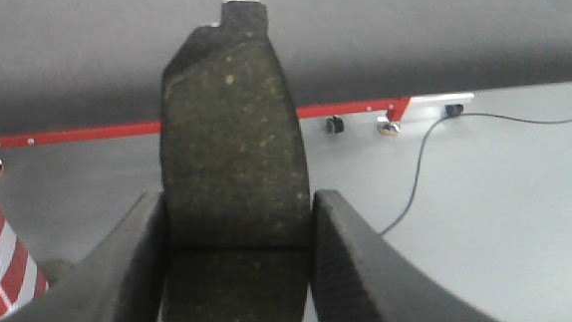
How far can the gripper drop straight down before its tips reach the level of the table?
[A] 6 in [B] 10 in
B
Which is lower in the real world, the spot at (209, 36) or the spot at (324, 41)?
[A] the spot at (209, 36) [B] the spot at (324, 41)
B
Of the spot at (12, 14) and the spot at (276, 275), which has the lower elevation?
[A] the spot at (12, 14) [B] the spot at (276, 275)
A
